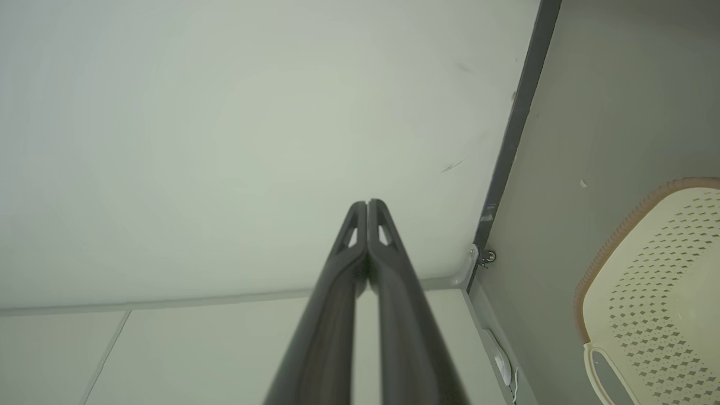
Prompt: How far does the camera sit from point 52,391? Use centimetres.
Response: ~73.9 centimetres

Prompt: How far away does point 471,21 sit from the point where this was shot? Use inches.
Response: ~22.5 inches

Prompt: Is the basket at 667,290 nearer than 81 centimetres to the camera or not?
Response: yes

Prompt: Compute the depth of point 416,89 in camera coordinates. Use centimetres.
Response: ~64.6 centimetres

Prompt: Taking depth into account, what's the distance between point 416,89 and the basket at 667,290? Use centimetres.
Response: ~53.9 centimetres

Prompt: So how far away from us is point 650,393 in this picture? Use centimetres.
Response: ~35.6 centimetres

